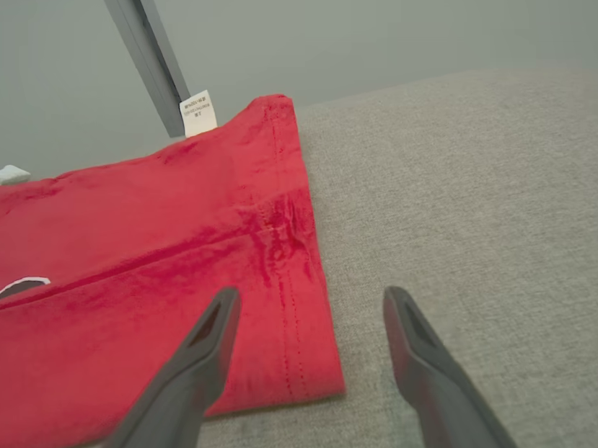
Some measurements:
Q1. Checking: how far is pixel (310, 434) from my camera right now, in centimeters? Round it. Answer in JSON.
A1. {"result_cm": 10}

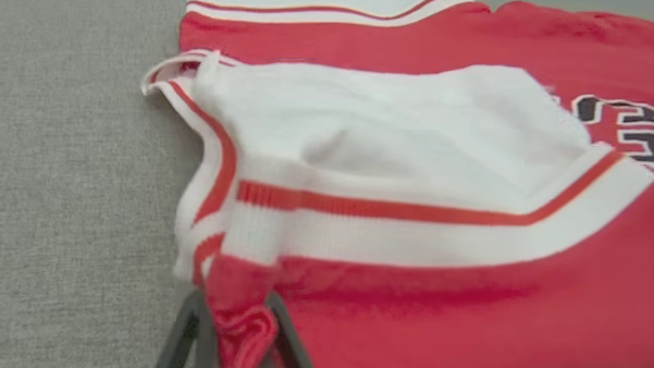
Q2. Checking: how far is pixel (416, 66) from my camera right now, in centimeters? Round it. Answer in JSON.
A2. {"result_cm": 25}

